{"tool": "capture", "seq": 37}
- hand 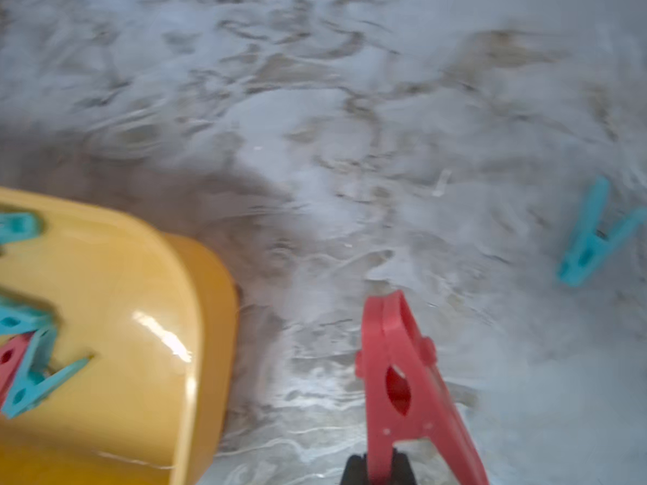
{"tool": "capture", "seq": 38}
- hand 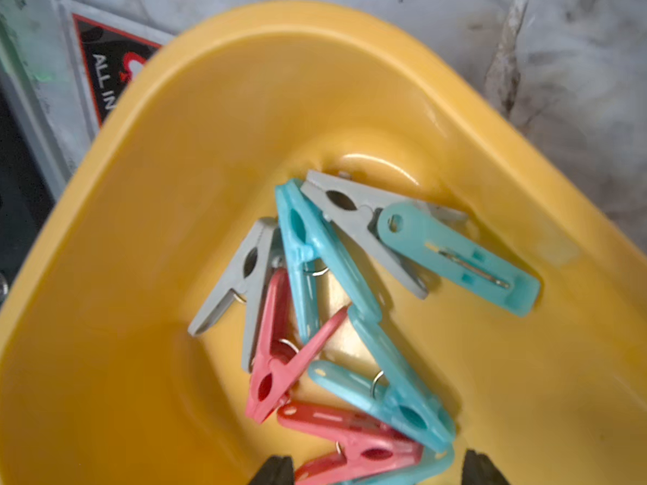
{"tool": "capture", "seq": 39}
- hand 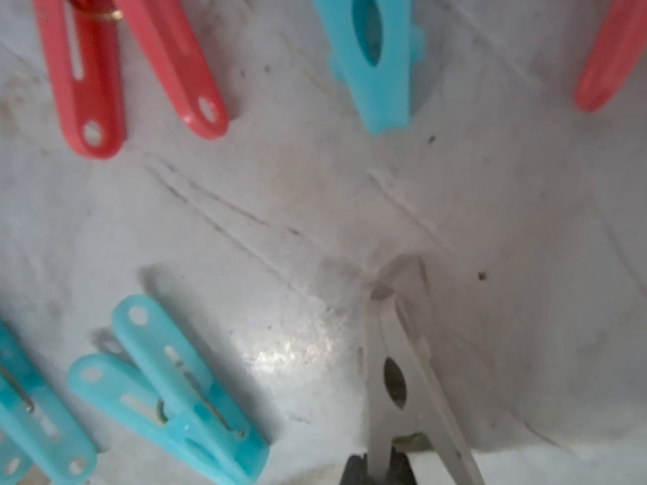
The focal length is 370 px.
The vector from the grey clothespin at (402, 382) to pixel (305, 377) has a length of 3.0 cm.
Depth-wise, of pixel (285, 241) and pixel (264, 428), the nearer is pixel (285, 241).
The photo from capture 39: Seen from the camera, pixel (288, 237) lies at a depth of 8.8 cm.
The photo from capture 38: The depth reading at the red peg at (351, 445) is 13.1 cm.
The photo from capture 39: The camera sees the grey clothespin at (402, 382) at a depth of 8.1 cm.
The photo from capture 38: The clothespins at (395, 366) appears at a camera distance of 12.3 cm.
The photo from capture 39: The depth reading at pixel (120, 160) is 9.5 cm.
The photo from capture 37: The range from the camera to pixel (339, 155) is 21.8 cm.
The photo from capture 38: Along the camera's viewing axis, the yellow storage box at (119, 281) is 12.1 cm out.
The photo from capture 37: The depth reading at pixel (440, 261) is 20.5 cm.
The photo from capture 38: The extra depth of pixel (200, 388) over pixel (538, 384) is 4.4 cm.
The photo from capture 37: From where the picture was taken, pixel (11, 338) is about 25.0 cm away.
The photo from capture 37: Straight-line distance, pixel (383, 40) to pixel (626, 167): 15.3 cm.
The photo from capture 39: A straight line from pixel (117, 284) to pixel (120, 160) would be 3.2 cm long.
